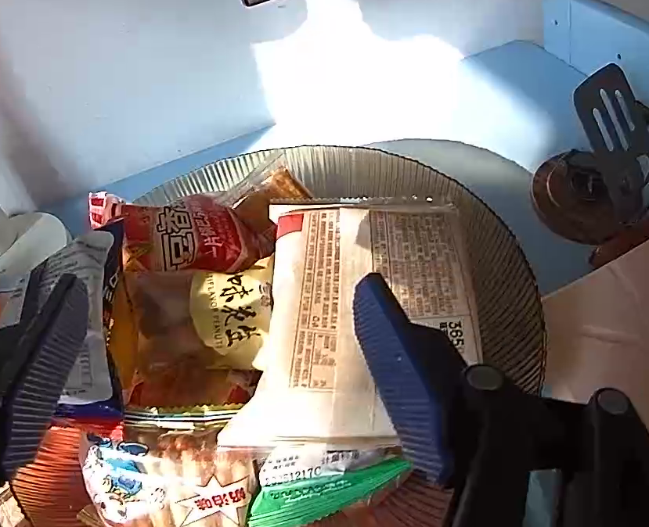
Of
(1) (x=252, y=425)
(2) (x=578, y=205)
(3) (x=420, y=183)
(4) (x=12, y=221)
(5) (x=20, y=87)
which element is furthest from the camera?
(4) (x=12, y=221)

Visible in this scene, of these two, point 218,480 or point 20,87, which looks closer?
point 218,480

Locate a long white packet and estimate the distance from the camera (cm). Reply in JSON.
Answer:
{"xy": [321, 311], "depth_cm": 19.3}

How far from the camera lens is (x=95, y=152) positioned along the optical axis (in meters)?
0.442

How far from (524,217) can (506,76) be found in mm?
207

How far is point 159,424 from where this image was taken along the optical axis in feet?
0.605

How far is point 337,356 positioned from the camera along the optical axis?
179 millimetres

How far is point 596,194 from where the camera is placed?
316 millimetres

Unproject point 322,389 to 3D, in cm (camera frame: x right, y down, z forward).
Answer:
(0.1, 4.5, 17.0)

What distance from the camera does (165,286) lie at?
0.217 m

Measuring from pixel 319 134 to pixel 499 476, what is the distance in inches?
16.97

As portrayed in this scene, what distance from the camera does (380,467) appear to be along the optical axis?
0.172 meters

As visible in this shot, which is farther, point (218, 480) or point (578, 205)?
point (578, 205)

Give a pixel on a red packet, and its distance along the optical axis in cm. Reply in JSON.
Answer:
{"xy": [198, 241], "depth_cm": 23.1}

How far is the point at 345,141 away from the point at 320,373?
31.0 centimetres

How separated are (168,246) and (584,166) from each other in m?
0.299

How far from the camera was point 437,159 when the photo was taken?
400 millimetres

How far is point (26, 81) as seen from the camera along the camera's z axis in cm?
36.5

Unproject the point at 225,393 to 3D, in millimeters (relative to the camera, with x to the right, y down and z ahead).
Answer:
(-40, 58, 203)

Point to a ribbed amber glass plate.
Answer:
[503, 269]
